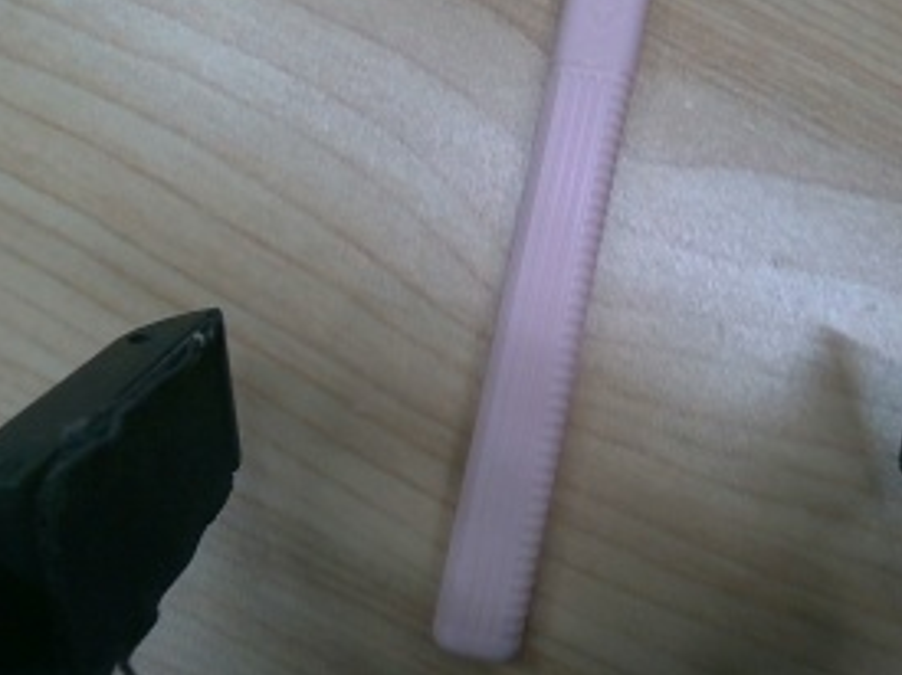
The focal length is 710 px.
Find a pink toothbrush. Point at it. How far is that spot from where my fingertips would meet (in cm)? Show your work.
Where the fingertips would meet: pixel (559, 349), depth: about 11.2 cm
Pink toothbrush: pixel (506, 486), depth: about 10.0 cm
Ahead = object depth - fingertip depth = 10.0 - 11.2 = -1.2 cm
Right of the fingertips: about -0.8 cm
Down from the fingertips: about 1.8 cm
Distance = sqrt(ahead^2 + right^2 + down^2) = sqrt((-1.2)^2 + (-0.8)^2 + 1.8^2) = 2.3 cm
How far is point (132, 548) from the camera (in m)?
0.066
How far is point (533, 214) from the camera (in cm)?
10.5
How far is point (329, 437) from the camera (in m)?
0.109
